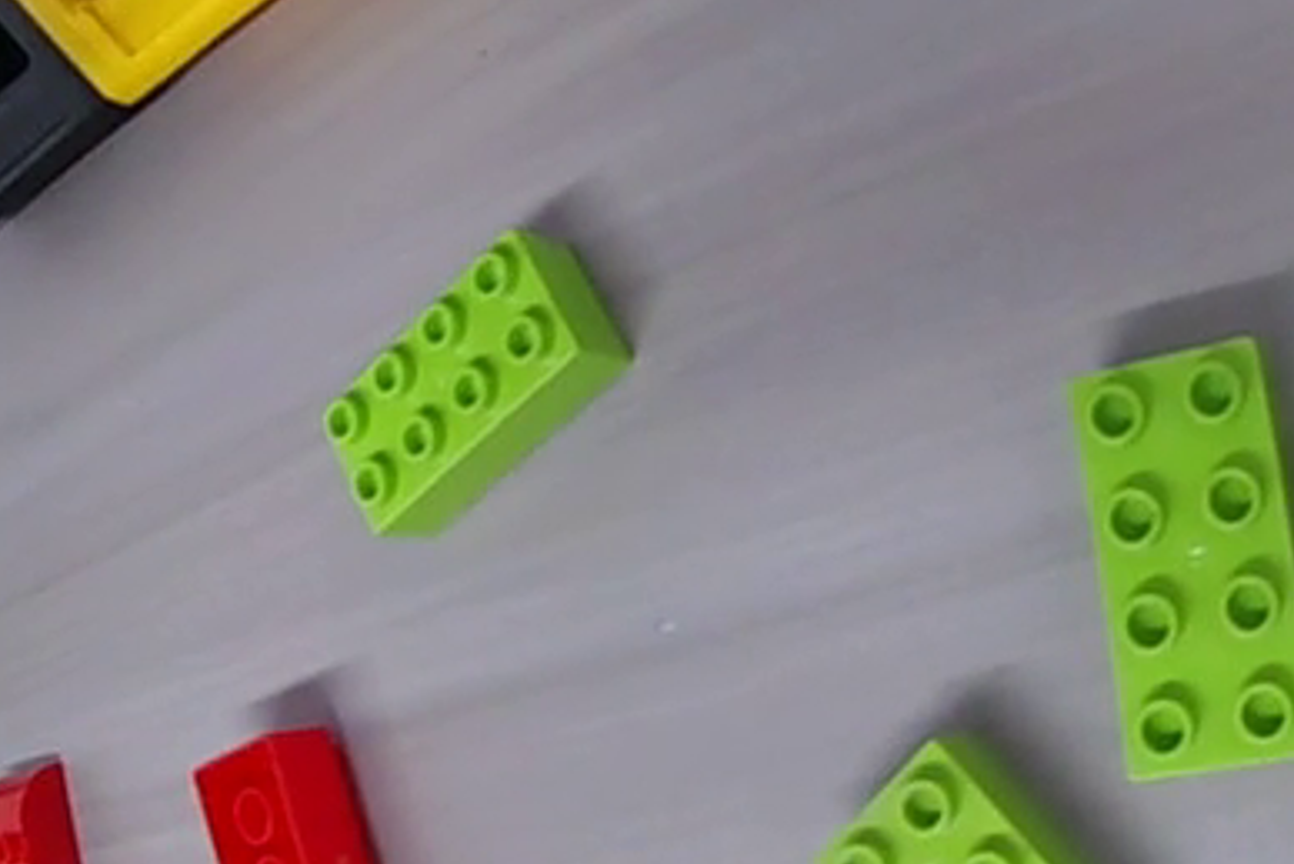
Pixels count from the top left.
Which side of the image would the small light green lego located at (x=518, y=345) move toward on its way to the studded green brick located at (x=1195, y=542), the left or the right?
A) right B) left
A)
In the photo, compared with the small light green lego located at (x=518, y=345), is the studded green brick located at (x=1195, y=542) down or up?
A) down B) up
A)
Does the small light green lego located at (x=518, y=345) measure wider than 20 millimeters?
A) No B) Yes
B)
